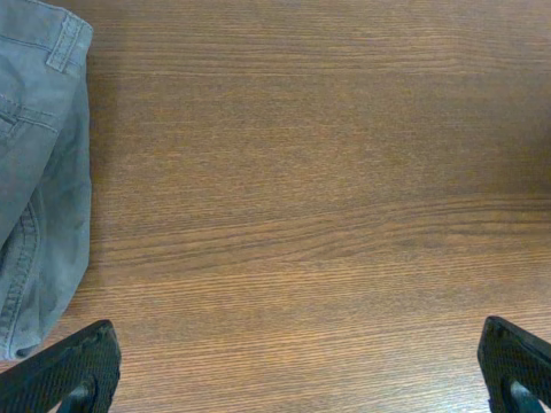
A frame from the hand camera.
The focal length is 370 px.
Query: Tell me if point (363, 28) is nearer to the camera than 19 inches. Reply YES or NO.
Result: YES
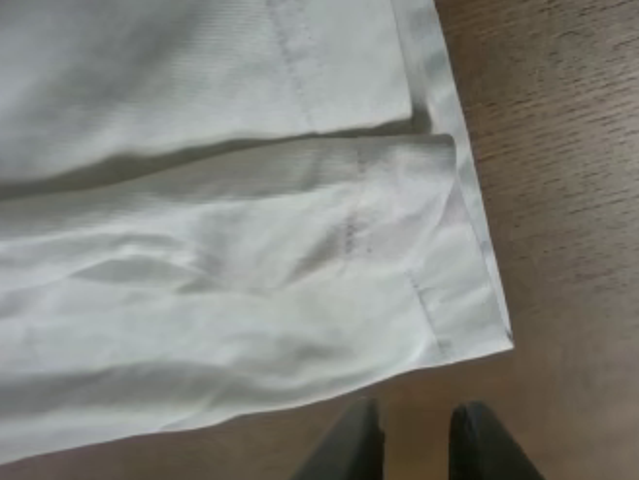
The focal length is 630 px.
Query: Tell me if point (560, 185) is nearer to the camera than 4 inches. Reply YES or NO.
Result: NO
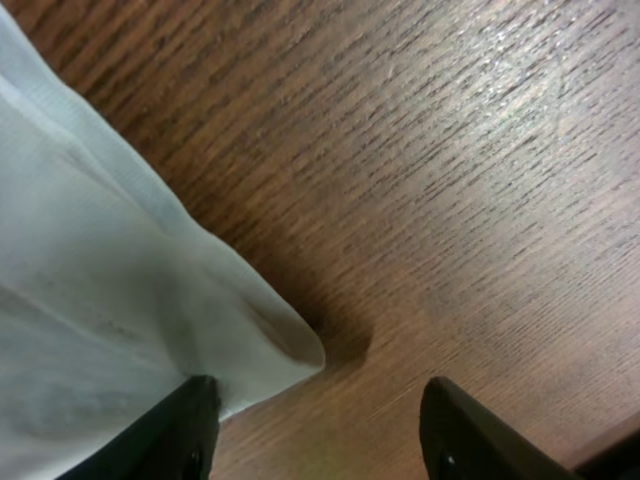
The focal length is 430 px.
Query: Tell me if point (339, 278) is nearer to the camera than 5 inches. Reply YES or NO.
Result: YES
